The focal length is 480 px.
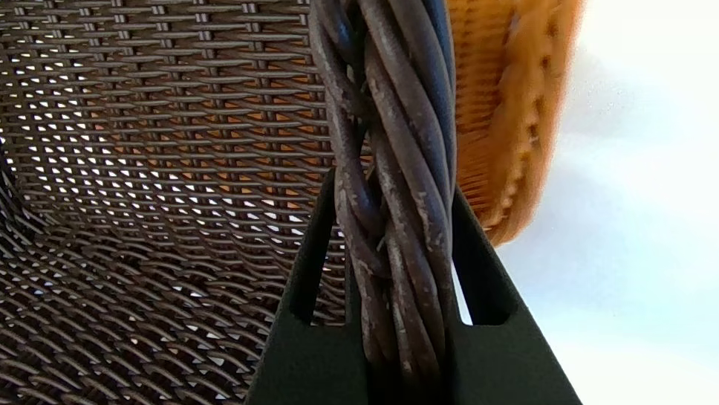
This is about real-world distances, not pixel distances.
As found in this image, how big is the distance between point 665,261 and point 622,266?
0.03m

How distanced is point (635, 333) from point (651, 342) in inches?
0.45

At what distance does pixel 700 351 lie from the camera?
337 millimetres

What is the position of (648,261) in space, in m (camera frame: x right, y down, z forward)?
(0.196, 0.040, 0.334)

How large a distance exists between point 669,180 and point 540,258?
3.94 inches

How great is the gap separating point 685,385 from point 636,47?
236 millimetres

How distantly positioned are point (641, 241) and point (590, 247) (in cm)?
3.1

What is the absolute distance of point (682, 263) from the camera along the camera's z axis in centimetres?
32.5

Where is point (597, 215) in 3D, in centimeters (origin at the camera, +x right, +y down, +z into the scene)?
(16.5, 0.9, 33.9)

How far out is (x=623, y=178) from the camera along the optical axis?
1.066 feet

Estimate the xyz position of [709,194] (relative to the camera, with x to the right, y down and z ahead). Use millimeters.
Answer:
(216, -5, 305)

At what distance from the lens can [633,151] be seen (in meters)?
0.32

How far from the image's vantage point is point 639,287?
34.2cm

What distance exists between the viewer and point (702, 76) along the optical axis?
28.3 cm

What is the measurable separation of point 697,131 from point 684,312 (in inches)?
4.91

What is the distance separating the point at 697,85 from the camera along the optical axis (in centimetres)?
28.5

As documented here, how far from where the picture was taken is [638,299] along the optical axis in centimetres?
34.5

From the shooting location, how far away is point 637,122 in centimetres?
30.8
